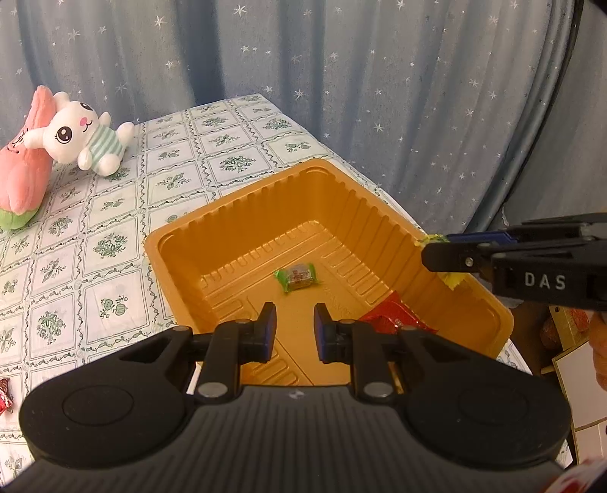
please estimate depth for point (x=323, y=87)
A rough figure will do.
It's 0.69 m away.

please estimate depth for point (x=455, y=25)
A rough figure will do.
It's 0.56 m away.

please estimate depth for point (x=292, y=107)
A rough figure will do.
It's 0.74 m away.

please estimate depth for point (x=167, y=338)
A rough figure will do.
It's 0.08 m away.

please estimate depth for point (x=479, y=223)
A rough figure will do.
It's 1.07 m away.

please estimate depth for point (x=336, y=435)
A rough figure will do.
It's 0.05 m away.

